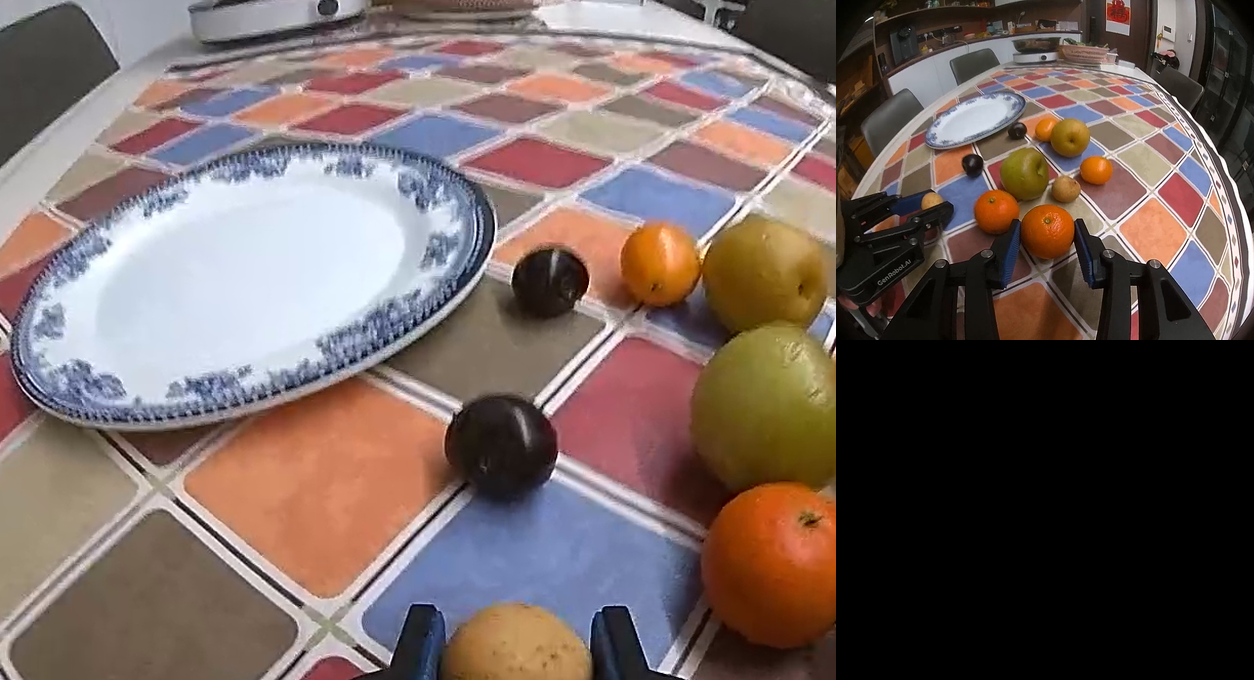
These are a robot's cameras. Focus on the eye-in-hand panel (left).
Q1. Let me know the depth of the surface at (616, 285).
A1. 0.247 metres

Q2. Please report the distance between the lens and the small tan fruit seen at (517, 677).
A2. 0.090 metres

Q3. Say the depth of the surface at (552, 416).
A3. 0.192 metres

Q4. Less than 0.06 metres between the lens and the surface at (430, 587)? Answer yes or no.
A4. No

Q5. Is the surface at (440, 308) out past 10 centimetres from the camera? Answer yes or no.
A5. Yes

